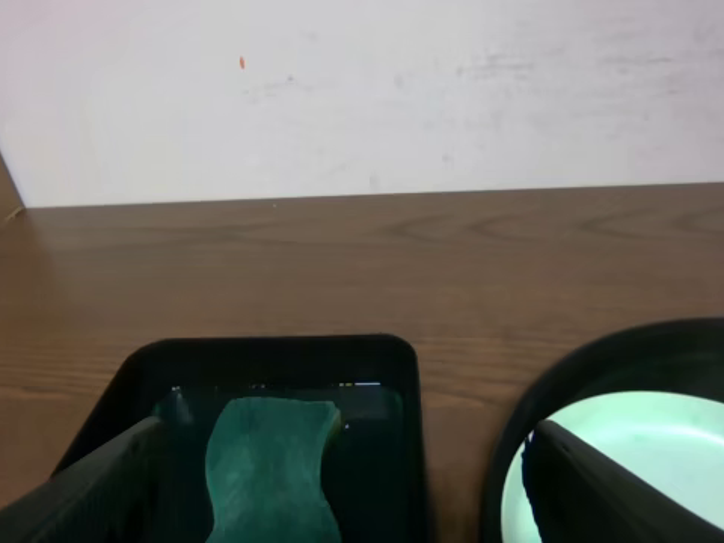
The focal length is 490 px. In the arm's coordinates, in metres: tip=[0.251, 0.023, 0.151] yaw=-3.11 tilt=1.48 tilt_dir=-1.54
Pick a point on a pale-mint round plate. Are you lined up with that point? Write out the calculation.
Pale-mint round plate: at (708, 445)
Where the gripper would land if it went straight down: below the image
Offset right in the image: about 0.186 m
Offset up in the image: about 0.113 m
Image right, in the arm's axes = (cos(yaw), sin(yaw)) = (cos(-3.11), sin(-3.11)) = (-1.000, -0.032)
Image up, in the arm's axes = (-sin(yaw), cos(yaw)) = (0.032, -1.000)
Move = offset right * image right + offset up * image up = 0.186 * (-1.000, -0.032) + 0.113 * (0.032, -1.000) = (-0.182, -0.119) m
New position = tip + move = (0.251, 0.023) + (-0.182, -0.119) = (0.069, -0.096) m
Distance to move = sqrt((-0.182)^2 + (-0.119)^2) = 0.217 m
Lined up (within 0.02 m)? 0.217 >= 0.02, so no
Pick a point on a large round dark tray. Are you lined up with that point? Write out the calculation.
Large round dark tray: at (619, 355)
Where the gripper would land if it went straight down: below the image
Offset right in the image: about 0.169 m
Offset up in the image: about 0.184 m
Image right, in the arm's axes = (cos(yaw), sin(yaw)) = (cos(-3.11), sin(-3.11)) = (-1.000, -0.032)
Image up, in the arm's axes = (-sin(yaw), cos(yaw)) = (0.032, -1.000)
Move = offset right * image right + offset up * image up = 0.169 * (-1.000, -0.032) + 0.184 * (0.032, -1.000) = (-0.163, -0.189) m
New position = tip + move = (0.251, 0.023) + (-0.163, -0.189) = (0.088, -0.166) m
Distance to move = sqrt((-0.163)^2 + (-0.189)^2) = 0.250 m
Lined up (within 0.02 m)? 0.250 >= 0.02, so no
